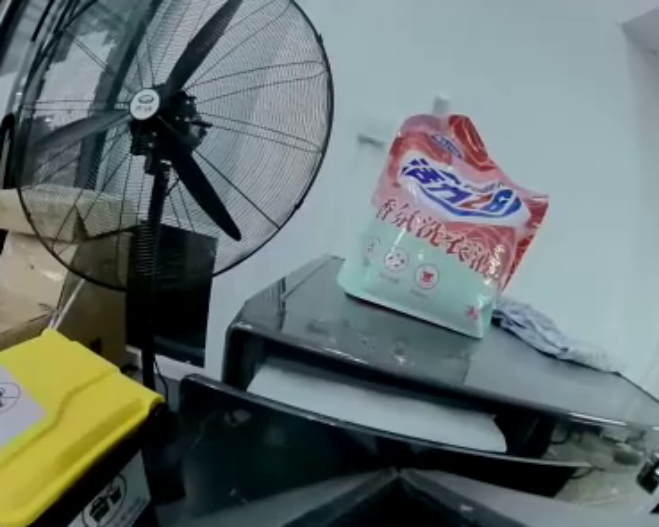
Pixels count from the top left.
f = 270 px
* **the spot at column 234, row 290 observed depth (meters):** 0.907
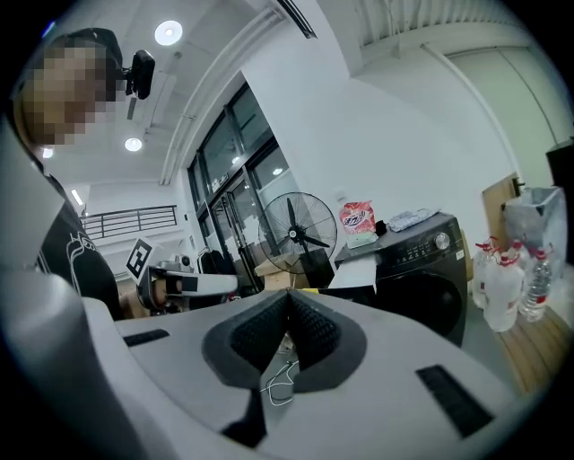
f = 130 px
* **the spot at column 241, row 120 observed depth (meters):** 2.525
